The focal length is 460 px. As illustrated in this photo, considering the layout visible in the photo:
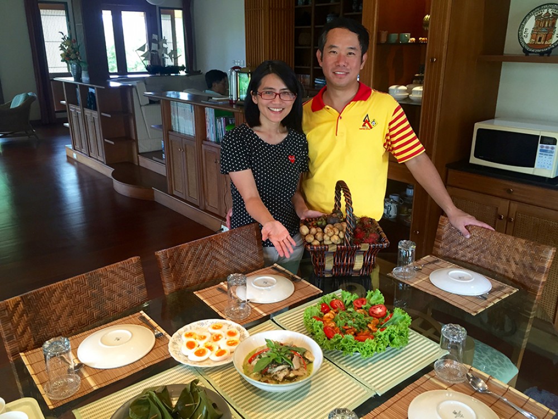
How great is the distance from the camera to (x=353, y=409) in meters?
1.02

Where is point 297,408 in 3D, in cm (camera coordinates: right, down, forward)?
(4, 44, 102)

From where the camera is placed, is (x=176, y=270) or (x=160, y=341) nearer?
(x=160, y=341)

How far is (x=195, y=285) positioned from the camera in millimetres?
1656

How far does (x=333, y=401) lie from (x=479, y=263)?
107cm

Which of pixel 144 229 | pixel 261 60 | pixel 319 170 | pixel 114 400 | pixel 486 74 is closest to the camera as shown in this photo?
pixel 114 400

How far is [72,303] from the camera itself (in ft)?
4.67

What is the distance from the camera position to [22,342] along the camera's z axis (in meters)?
1.29

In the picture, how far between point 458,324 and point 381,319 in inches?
11.6

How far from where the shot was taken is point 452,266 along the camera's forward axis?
1720 mm

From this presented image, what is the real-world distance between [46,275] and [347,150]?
262 centimetres

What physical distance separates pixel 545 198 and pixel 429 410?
6.20ft

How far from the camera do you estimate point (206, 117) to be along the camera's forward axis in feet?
13.4

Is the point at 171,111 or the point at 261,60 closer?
the point at 171,111

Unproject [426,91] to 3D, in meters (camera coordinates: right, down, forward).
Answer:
(0.89, -0.71, 2.77)

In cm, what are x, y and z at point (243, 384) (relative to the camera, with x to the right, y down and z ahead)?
(-9, 42, 110)

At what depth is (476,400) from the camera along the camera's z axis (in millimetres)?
1018

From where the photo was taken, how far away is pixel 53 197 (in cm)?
522

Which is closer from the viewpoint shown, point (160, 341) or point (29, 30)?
point (160, 341)

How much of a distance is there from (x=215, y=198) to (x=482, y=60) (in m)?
2.43

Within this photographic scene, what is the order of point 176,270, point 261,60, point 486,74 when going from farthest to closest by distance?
point 261,60 > point 486,74 > point 176,270

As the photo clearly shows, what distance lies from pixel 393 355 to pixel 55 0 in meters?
10.7

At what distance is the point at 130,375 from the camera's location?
114 cm
